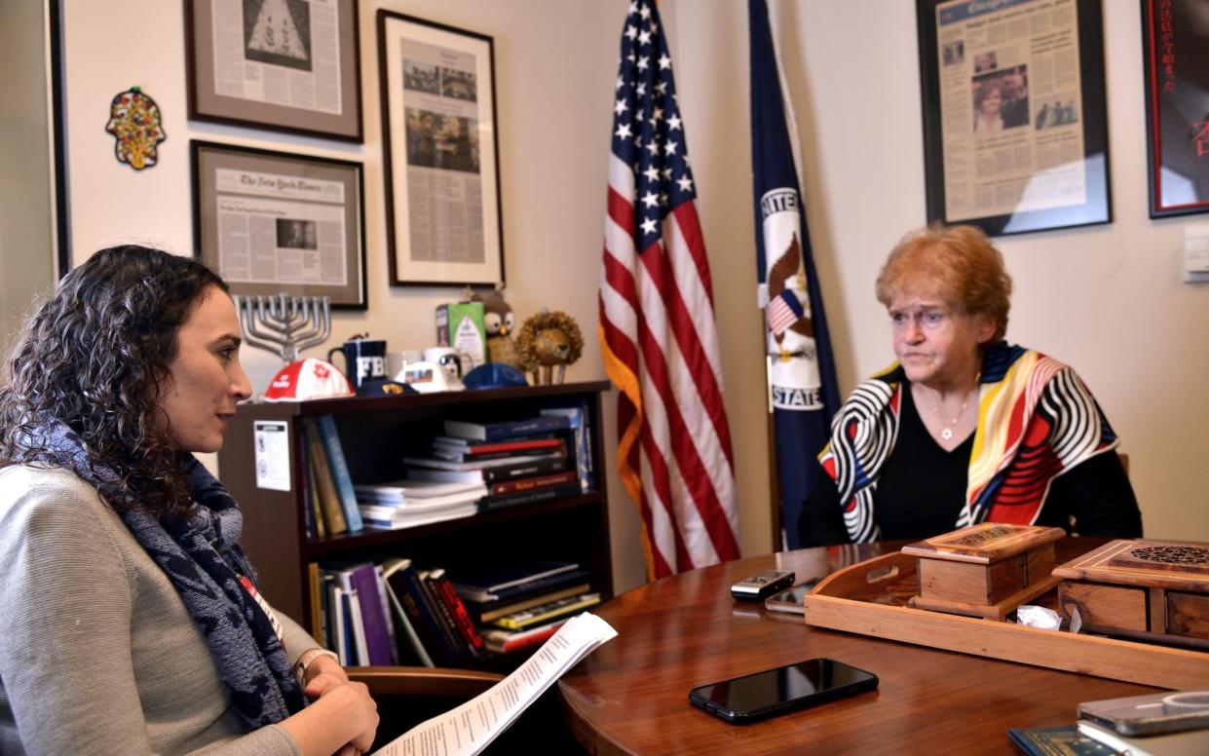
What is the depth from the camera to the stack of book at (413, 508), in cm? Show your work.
Edges: (358, 509), (487, 494)
Physical span across the line of sight ≈ 28.4 cm
Span in the image = √((487 − 358)² + (509 − 494)²) = 130 px
Focal length ≈ 950 px
Distance = focal length × physical span ÷ span in the image = 950 × 28.4 ÷ 130 = 207.5 cm
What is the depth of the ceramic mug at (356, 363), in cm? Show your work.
Edges: (326, 358), (387, 358)
Physical span across the line of sight ≈ 14.1 cm
Span in the image = 387 − 326 = 61 px
Distance = focal length × physical span ÷ span in the image = 950 × 14.1 ÷ 61 = 219.6 cm
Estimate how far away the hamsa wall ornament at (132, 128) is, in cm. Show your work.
Edges: (136, 86), (136, 171)
Physical span across the line of sight ≈ 18.3 cm
Span in the image = 171 − 86 = 85 px
Distance = focal length × physical span ÷ span in the image = 950 × 18.3 ÷ 85 = 204.5 cm
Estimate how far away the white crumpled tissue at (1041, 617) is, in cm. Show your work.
Edges: (1015, 613), (1062, 621)
Physical span across the line of sight ≈ 5.5 cm
Span in the image = √((1062 − 1015)² + (621 − 613)²) = 48 px
Distance = focal length × physical span ÷ span in the image = 950 × 5.5 ÷ 48 = 108.9 cm
